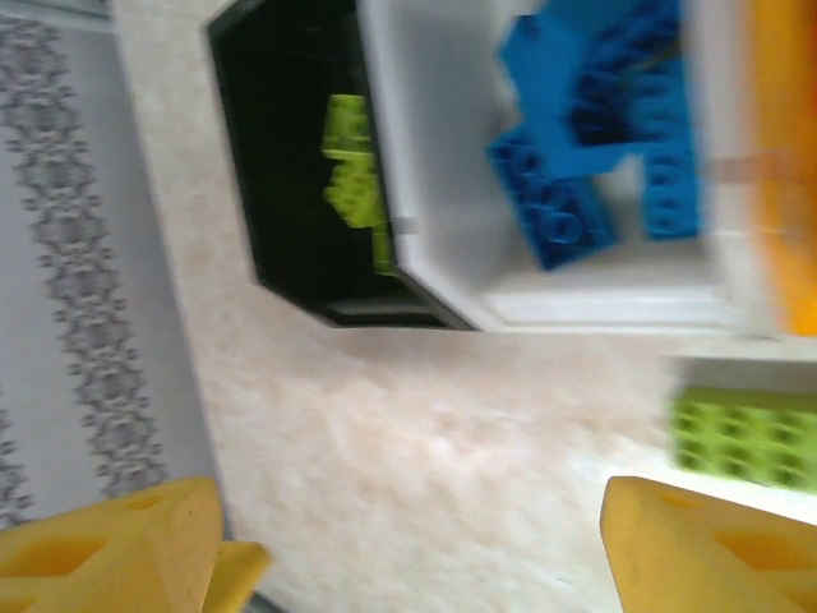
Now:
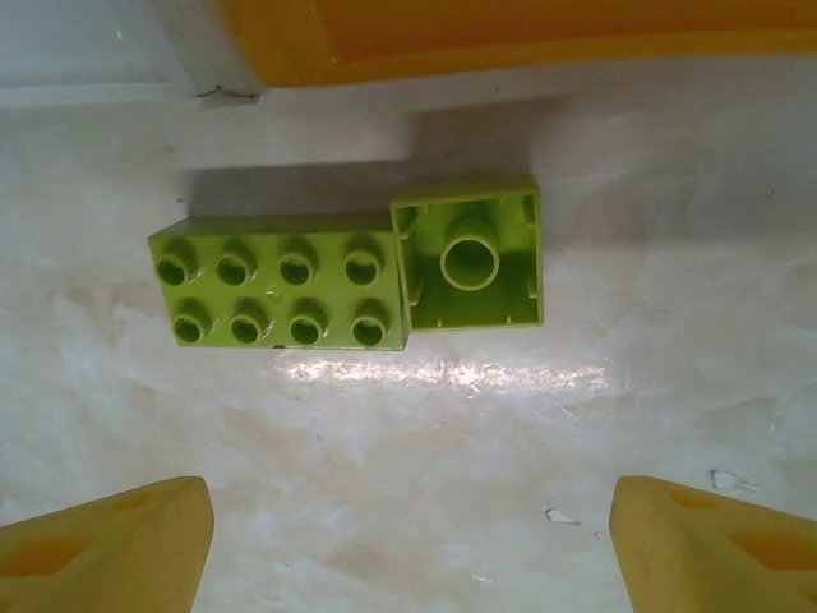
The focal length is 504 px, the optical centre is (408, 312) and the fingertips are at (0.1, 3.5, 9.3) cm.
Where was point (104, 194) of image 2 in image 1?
[624, 366]
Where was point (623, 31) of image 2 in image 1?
out of view
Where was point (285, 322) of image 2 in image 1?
[770, 468]
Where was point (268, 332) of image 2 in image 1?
[754, 473]
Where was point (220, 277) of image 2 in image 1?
[720, 432]
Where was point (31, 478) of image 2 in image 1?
[519, 536]
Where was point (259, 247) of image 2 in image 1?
[755, 416]
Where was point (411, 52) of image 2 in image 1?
out of view
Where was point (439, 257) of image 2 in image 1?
out of view
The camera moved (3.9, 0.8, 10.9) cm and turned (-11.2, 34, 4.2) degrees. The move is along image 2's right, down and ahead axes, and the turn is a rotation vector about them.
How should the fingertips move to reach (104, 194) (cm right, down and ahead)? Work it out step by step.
Match in image 1: (624, 366)
Lens distortion: small
Corrected for the turn = (624, 366) rotated by (11.2, -34, -4.2) degrees = (311, 260)
Parallax in x = 311 - 104 = 207 px
Pixels from centre = 311 - 408 = -97 px
Depth = (focal length · move right - pixels from centre · move ahead) / parallax = (504 · 3.9 - (-97) · 10.9) / 207 = (1965.6 - (-1057.3)) / 207 = 3022.9 / 207 = 14.6 cm
Right of the camera = (x - centre x) · depth / focal length = (104 - 408) · 14.6 / 504 = -8.8 cm
Down from the camera = (y - centre y) · depth / focal length = (194 - 312) · 14.6 / 504 = -3.4 cm
Offset = (right, down, depth) - fingertips = (-8.8, -3.4, 14.6) - (0.1, 3.5, 9.3) = (-8.9, -6.9, 5.3) cm
If I closed now, would that point be between the fingertips? no
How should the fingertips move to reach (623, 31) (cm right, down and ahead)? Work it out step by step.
Match in image 1: out of view, so can't triangulate
Depth by eye ≈ 7.9 cm
Right of the camera = (x - centre x) · depth / focal length = (623 - 408) · 7.9 / 504 = 3.4 cm
Down from the camera = (y - centre y) · depth / focal length = (31 - 312) · 7.9 / 504 = -4.4 cm
Offset = (right, down, depth) - fingertips = (3.4, -4.4, 7.9) - (0.1, 3.5, 9.3) = (3.3, -7.9, -1.4) cm
If I closed now, would that point be between the fingertips? no
